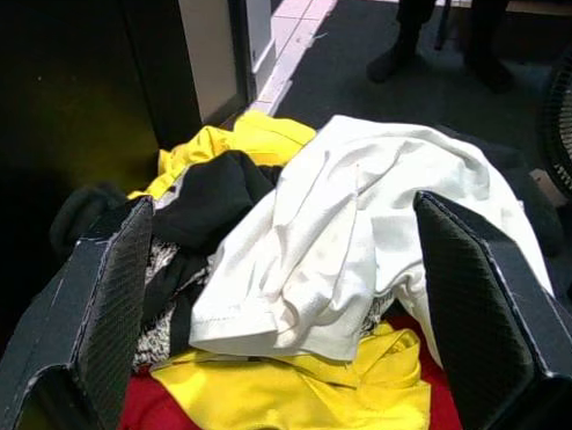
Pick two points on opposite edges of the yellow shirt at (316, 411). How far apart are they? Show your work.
Actual span ≈ 14.7 cm
Edge pixels: (202, 428), (430, 395)
Span in pixels = sqrt((430 - 202)^2 + (428 - 395)^2) = 230 px
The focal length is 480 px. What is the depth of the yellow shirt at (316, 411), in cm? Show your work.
Depth = focal length * actual span / span in pixels = 480 * 14.7 / 230 = 30.7 cm
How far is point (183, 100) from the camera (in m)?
0.546
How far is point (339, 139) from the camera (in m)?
0.313
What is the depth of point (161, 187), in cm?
44.6
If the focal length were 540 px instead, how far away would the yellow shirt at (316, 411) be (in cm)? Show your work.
Depth = focal length * actual span / span in pixels = 540 * 14.7 / 230 = 34.5 cm
